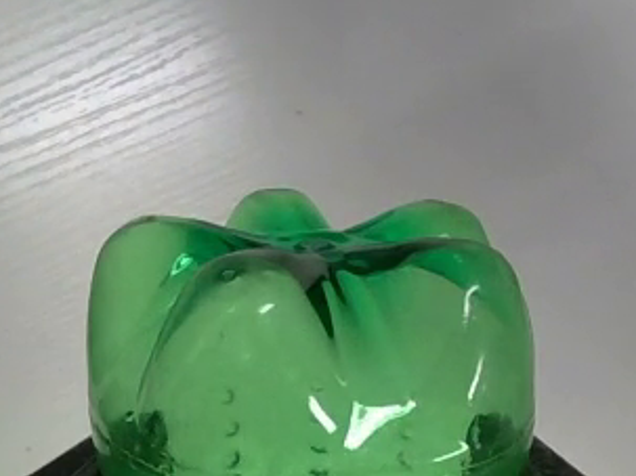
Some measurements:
Operator: Along the viewing direction, how far away is the point at column 154, row 474? Measure in centimetres. No need to be exact. Leave out the unit.
Robot: 11
Operator: If I'm looking through this camera, how far away is the green bottle at column 313, row 458? Measure in centimetres. No need to be exact. Leave out the unit.
Robot: 10
Operator: From where this photo was taken, how far away is the point at column 359, row 36? Measure in centimetres. No need to be exact. Leave out the unit.
Robot: 36
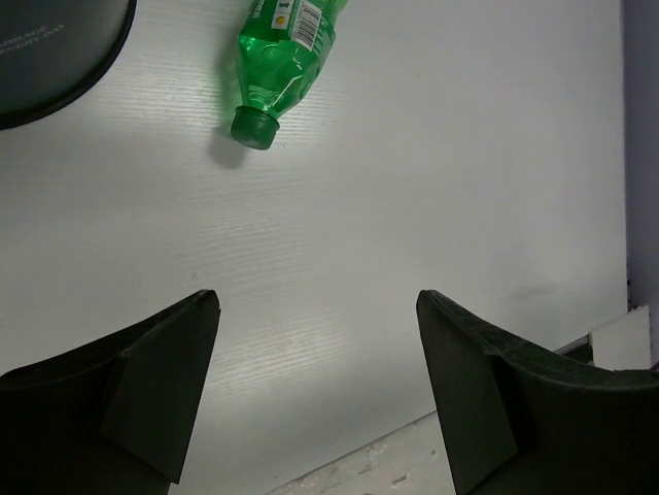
Operator: Along the viewing direction, how far away is the point at column 282, row 436? Measure in centimetres. No need to be exact. Leave out the unit.
Robot: 34
Operator: If I'm looking through this camera, how far away is the point at column 337, row 41? Measure in centimetres. No need to be exact. Leave out the unit.
Robot: 35
Operator: From where this photo was taken, how far away is the green bottle at column 283, row 57? Measure in centimetres. No need to be exact. Leave out the unit.
Robot: 27
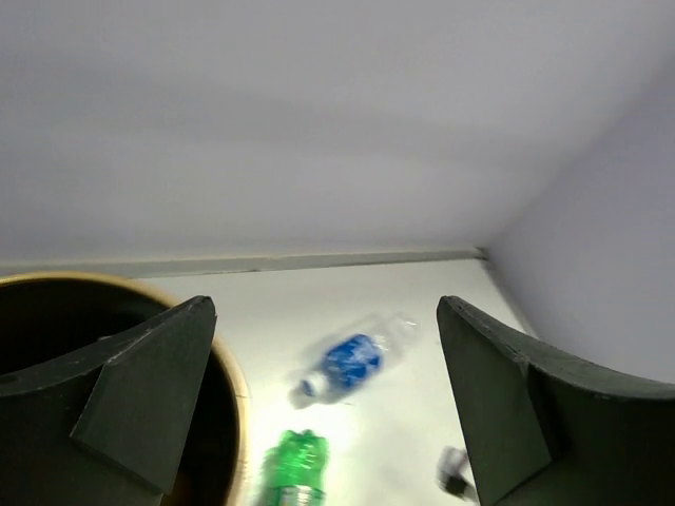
Operator: Along the viewing direction, how far away is the green bottle at column 293, row 468? Measure in centimetres. No need to be exact. Leave out the unit.
Robot: 46
Operator: If I'm looking through this camera, how far away is the point at column 486, row 122? Measure in centimetres. No need to be exact. Leave out the unit.
Robot: 64
Operator: From where this photo was taken, how far away is the point at column 539, row 359? Measure in centimetres. No need to be exact. Leave out the unit.
Robot: 9
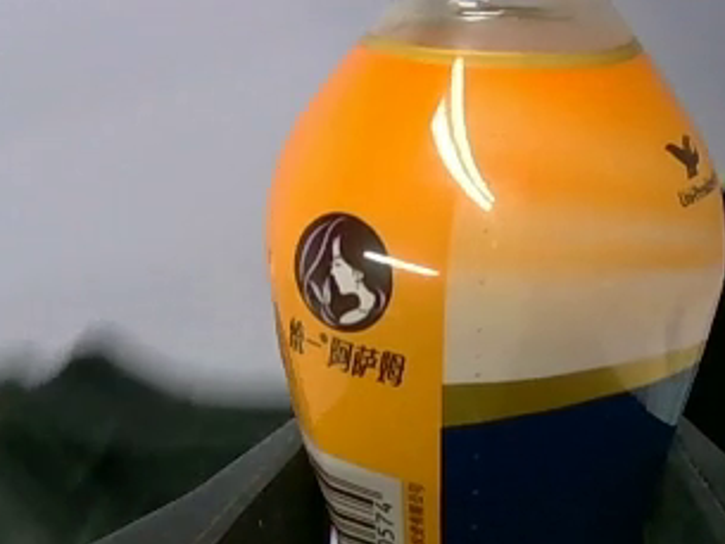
Operator: Along the viewing direction, how far away is the point at column 626, row 229? Measure in centimetres. No need to be exact. Leave out the unit.
Robot: 10
Operator: If I'm looking through this camera, how far away is the point at column 604, row 464? Measure in centimetres. No need to be exact. Leave out the unit.
Robot: 11
Operator: From where this photo was taken, how far away is the point at column 127, row 39? Measure in centimetres. No need to be exact. Leave out the unit.
Robot: 57
